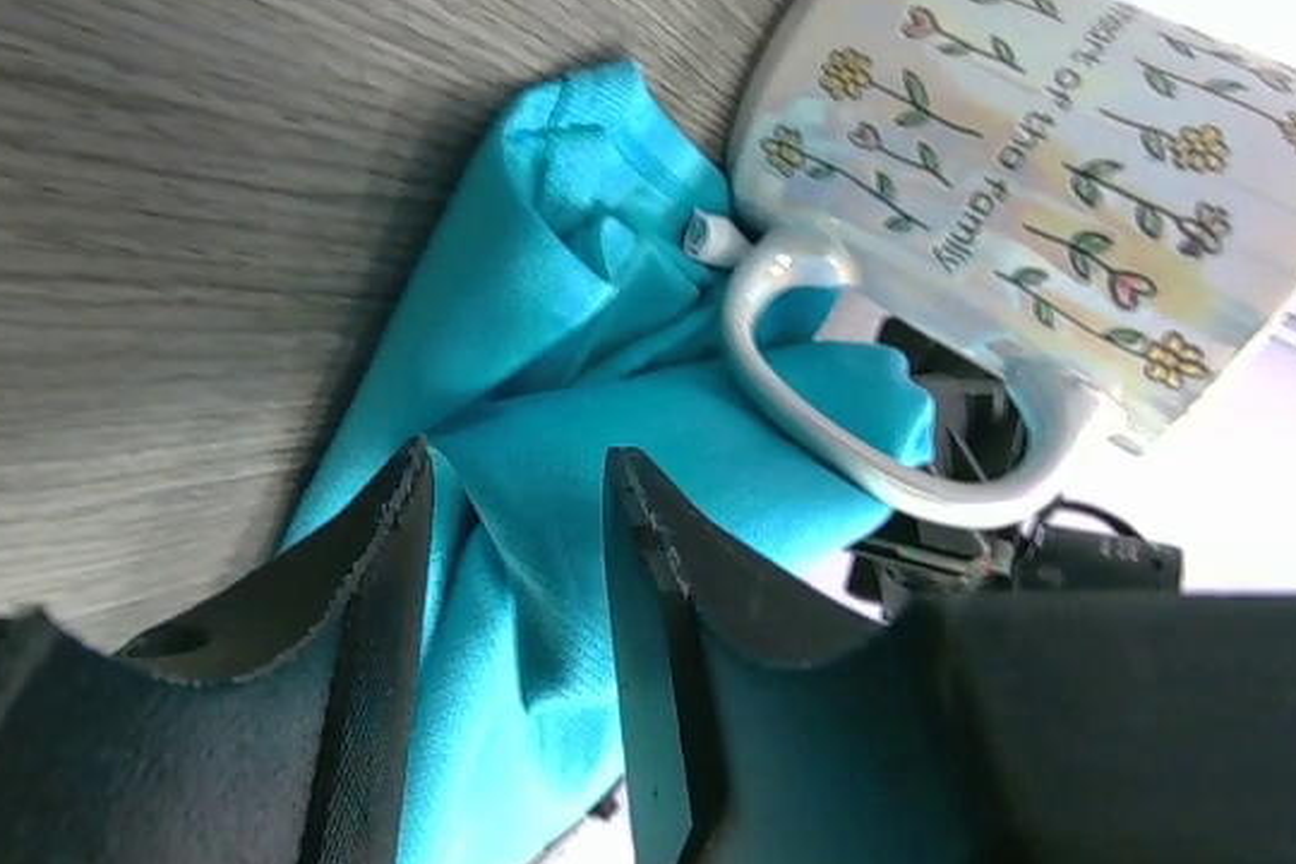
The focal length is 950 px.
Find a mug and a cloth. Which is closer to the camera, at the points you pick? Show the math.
Mug: at (1057, 176), depth: about 19.3 cm
Cloth: at (550, 337), depth: about 16.1 cm
Compare the depths: 16.1 < 19.3
Answer: cloth
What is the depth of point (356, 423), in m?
0.162
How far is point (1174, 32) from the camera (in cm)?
19.4
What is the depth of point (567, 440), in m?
0.172
